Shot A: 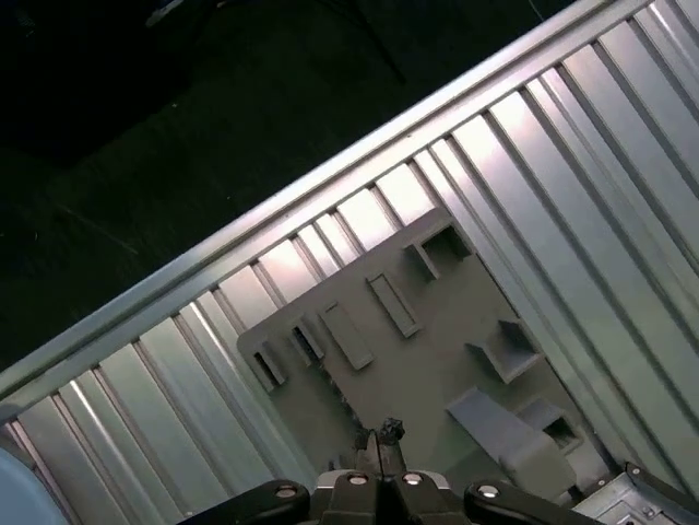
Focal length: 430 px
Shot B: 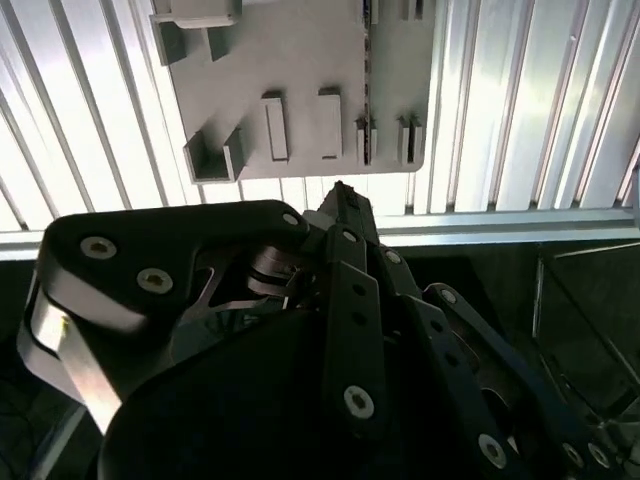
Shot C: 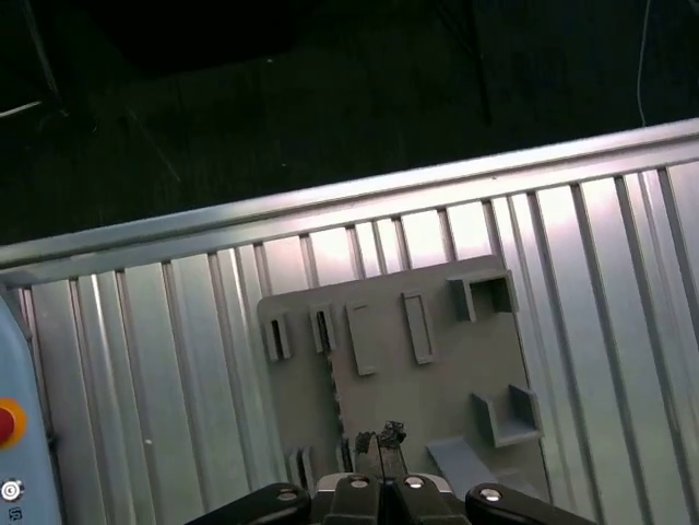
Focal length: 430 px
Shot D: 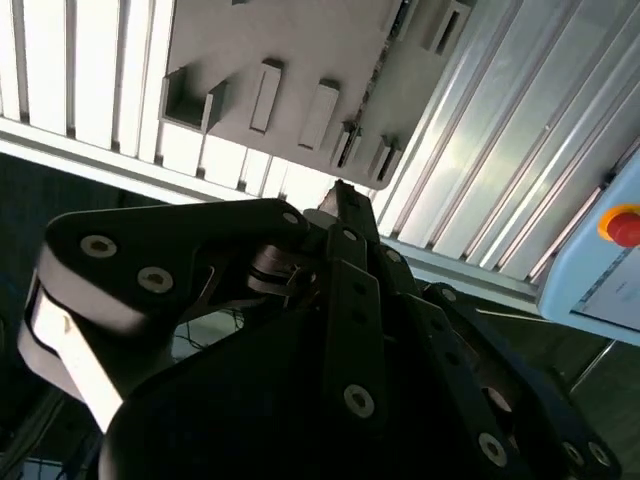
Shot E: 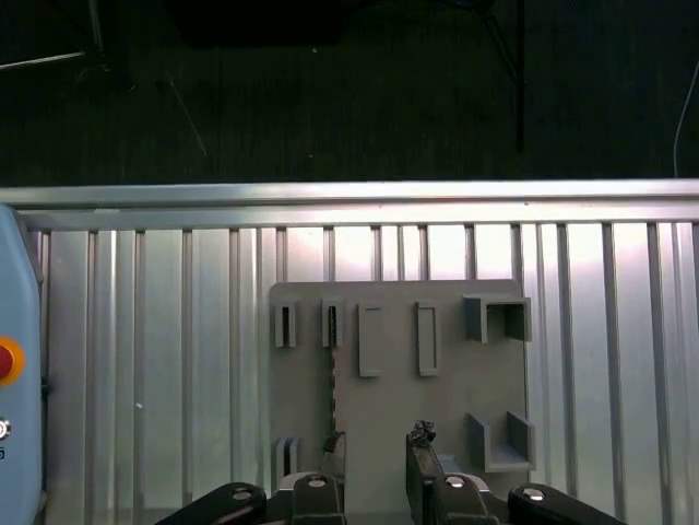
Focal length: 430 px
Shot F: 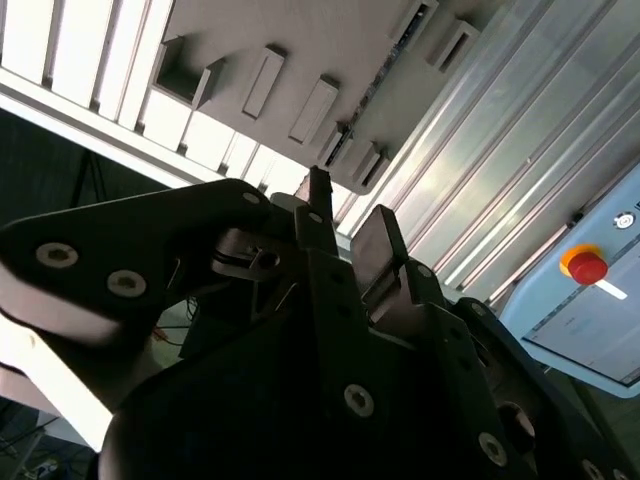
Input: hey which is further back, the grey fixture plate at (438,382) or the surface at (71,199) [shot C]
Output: The surface at (71,199).
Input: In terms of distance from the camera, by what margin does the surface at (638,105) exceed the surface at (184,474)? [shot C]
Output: About 0.888 m.
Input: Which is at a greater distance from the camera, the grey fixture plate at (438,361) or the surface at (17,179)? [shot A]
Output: The surface at (17,179).
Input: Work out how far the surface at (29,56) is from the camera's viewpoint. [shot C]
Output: About 1.097 m.
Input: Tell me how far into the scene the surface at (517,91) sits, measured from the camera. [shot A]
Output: About 0.380 m.
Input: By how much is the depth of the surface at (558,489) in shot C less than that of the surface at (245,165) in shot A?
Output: 0.834 m.
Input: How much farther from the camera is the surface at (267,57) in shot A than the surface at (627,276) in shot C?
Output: 0.846 m.
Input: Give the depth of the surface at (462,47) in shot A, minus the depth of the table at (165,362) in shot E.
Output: 0.879 m.
